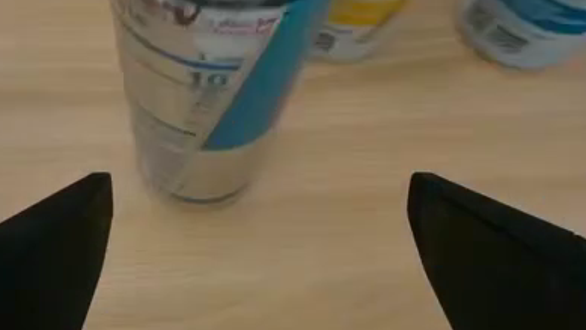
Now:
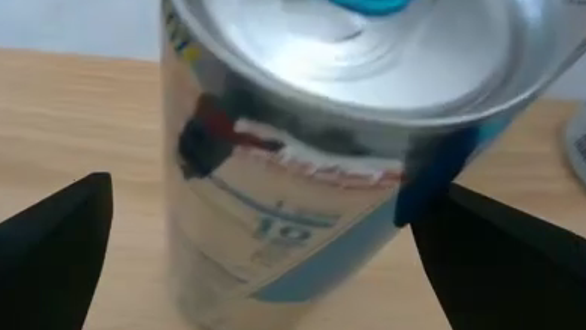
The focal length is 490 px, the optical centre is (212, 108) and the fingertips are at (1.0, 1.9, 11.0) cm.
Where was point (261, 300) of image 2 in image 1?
[213, 150]
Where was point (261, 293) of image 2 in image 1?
[210, 141]
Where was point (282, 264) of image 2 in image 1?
[217, 108]
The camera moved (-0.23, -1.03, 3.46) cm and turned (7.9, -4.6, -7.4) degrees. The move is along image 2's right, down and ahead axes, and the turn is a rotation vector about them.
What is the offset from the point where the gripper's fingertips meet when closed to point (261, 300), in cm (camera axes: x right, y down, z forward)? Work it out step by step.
Same point in image 1: (213, 150)
Lens distortion: small
Corrected for the turn = (213, 150) rotated by (-7.9, 4.6, 7.4) degrees = (243, 222)
Shift in y = 222 - 300 = -78 px
Pixels from centre = 222 - 108 = 114 px
Depth = (focal length × move down - pixels from centre × move ahead) / shift = (490 × (-1.03) - 114 × 3.46) / (-78) = (-504.7 - 394.44) / (-78) = -899.14 / (-78) = 11.5 cm
Right of the camera = (x - centre x) × depth / focal length = (261 - 212) × 11.5 / 490 = 1.1 cm
Down from the camera = (y - centre y) × depth / focal length = (300 - 108) × 11.5 / 490 = 4.5 cm
From the fingertips = (right, down, depth) - fingertips = (1.1, 4.5, 11.5) - (1.0, 1.9, 11.0) = (0.1, 2.6, 0.5) cm
Between the fingers? no
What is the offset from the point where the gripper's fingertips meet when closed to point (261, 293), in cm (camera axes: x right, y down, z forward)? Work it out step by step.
Same point in image 1: (210, 141)
Lens distortion: small
Corrected for the turn = (210, 141) rotated by (-7.9, 4.6, 7.4) degrees = (241, 212)
Shift in y = 212 - 293 = -81 px
Pixels from centre = 212 - 108 = 104 px
Depth = (focal length × move down - pixels from centre × move ahead) / shift = (490 × (-1.03) - 104 × 3.46) / (-81) = (-504.7 - 359.84) / (-81) = -864.54 / (-81) = 10.7 cm
Right of the camera = (x - centre x) × depth / focal length = (261 - 212) × 10.7 / 490 = 1.1 cm
Down from the camera = (y - centre y) × depth / focal length = (293 - 108) × 10.7 / 490 = 4.0 cm
From the fingertips = (right, down, depth) - fingertips = (1.1, 4.0, 10.7) - (1.0, 1.9, 11.0) = (0.1, 2.1, -0.3) cm
Between the fingers? no
